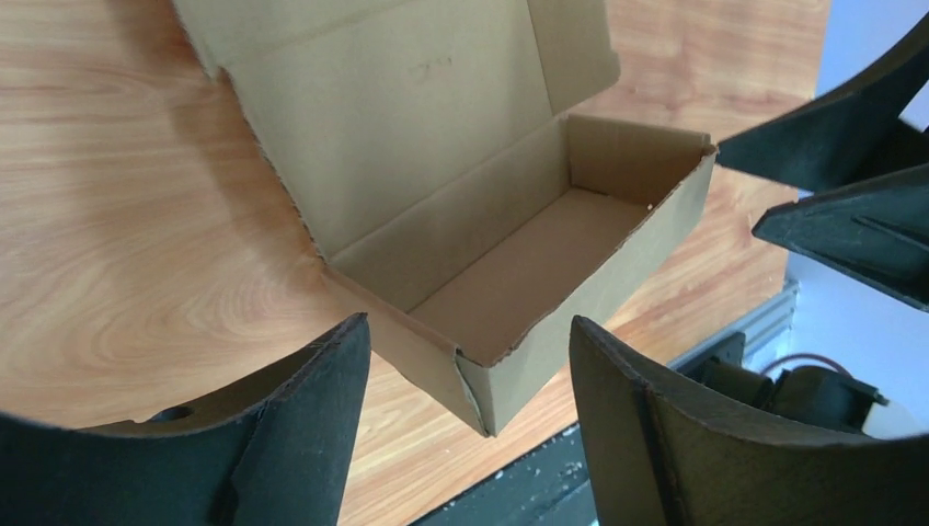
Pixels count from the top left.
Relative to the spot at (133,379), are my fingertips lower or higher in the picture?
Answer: higher
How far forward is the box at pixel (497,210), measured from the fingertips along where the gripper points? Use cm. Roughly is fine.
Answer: 13
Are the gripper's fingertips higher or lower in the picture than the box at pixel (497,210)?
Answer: lower
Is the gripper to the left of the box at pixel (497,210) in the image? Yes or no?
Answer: yes
